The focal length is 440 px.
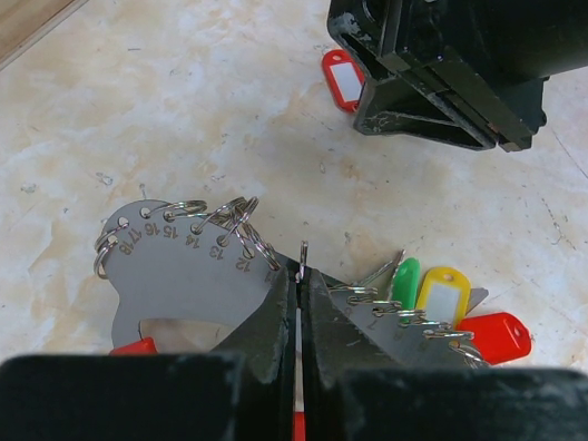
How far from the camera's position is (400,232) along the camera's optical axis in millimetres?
227

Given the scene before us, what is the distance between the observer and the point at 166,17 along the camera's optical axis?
0.28 metres

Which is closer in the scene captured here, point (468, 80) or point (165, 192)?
point (468, 80)

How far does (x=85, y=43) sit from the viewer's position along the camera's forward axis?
266 mm

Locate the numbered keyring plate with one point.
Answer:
(176, 267)

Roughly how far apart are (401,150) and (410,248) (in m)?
0.06

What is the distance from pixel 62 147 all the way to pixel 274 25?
15.0 centimetres

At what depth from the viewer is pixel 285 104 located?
257mm

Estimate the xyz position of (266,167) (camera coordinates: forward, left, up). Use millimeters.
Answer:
(238, 15, 29)

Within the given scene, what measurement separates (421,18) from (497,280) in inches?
5.88

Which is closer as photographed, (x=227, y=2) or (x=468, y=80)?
(x=468, y=80)

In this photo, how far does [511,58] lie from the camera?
0.14 m

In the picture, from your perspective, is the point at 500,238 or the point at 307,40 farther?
the point at 307,40

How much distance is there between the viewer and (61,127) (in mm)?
241

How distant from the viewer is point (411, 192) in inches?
9.35

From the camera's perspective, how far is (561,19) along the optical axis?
0.397ft

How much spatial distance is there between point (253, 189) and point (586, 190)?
0.623ft

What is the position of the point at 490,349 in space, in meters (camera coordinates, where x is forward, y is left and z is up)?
(0.196, -0.090, -0.059)
